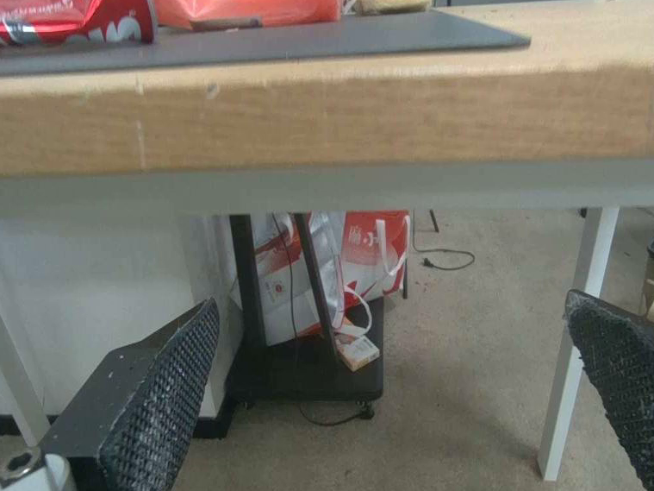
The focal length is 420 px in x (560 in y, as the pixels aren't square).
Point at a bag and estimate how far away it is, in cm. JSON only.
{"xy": [376, 236], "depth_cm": 120.8}
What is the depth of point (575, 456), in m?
1.034
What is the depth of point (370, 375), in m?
1.120
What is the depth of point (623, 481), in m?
0.975
